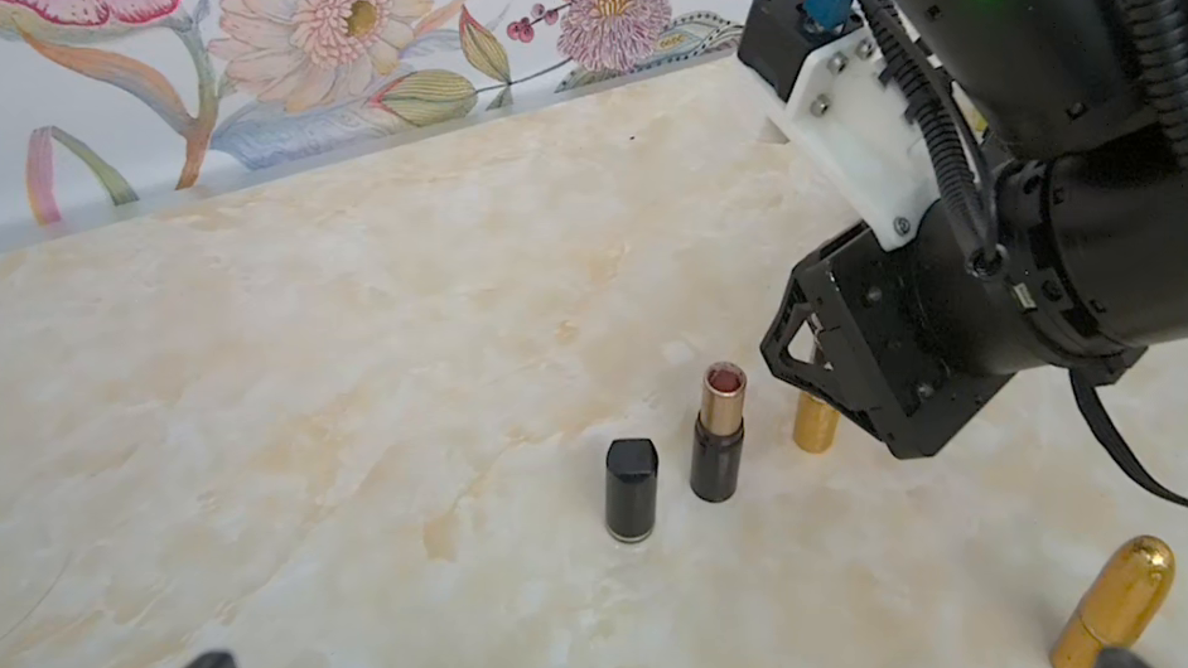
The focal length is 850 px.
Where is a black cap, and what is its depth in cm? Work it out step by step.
Position in the image: (633, 453)
Edges: (631, 439), (631, 542)
Apparent size = 542 - 439 = 103 px
Actual size ~ 4.2 cm
Distance from the camera = focal length * actual size / apparent size = 850 * 4.2 / 103 = 34.7 cm
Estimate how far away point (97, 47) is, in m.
0.459
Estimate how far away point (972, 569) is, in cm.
34.1
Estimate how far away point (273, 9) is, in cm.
49.4
